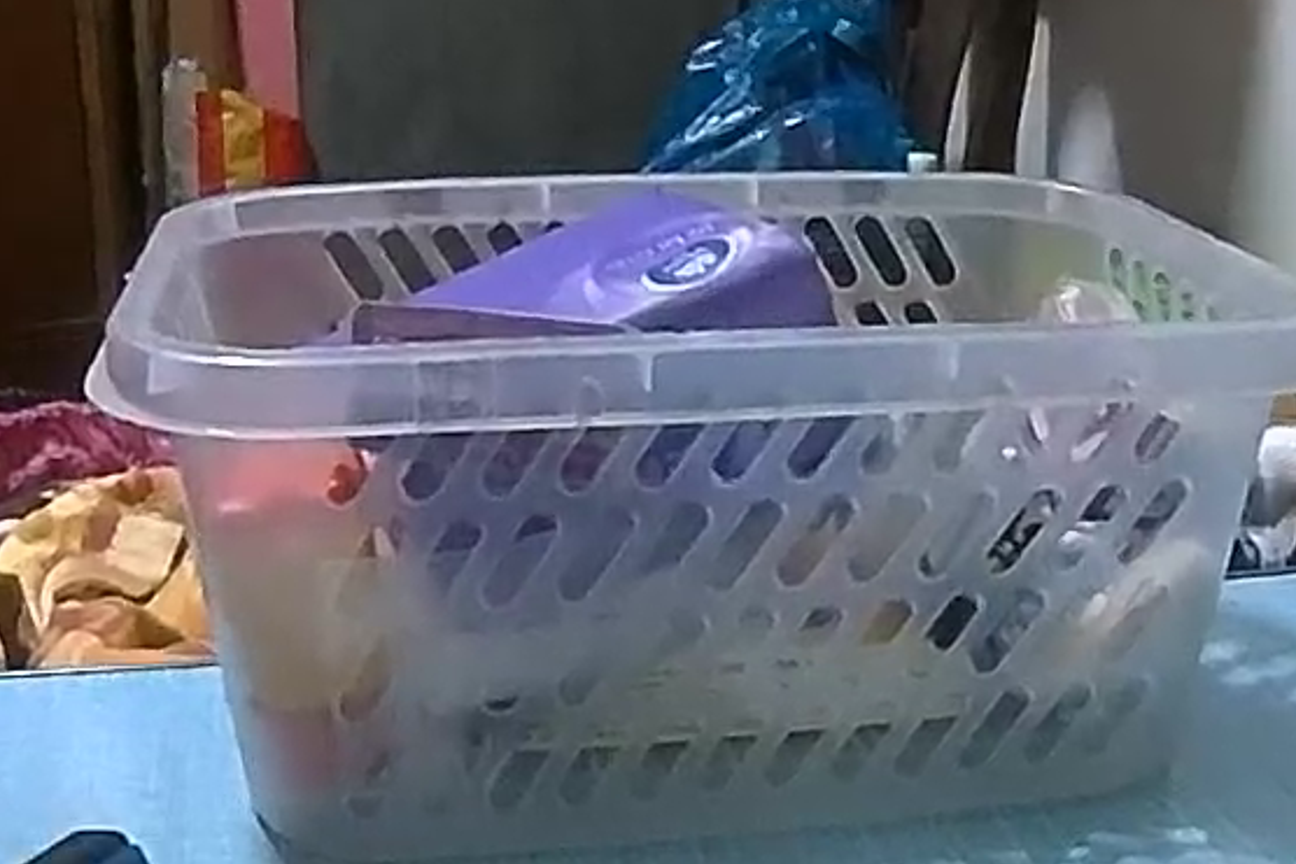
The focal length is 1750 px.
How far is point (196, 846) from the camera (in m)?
0.403
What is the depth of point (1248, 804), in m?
0.432
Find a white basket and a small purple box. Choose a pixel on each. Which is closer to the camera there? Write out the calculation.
White basket: pixel (560, 592), depth ≈ 38.1 cm
Small purple box: pixel (651, 266), depth ≈ 43.2 cm
Comparison: 38.1 < 43.2
Closer to the camera: white basket
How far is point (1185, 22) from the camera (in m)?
1.518
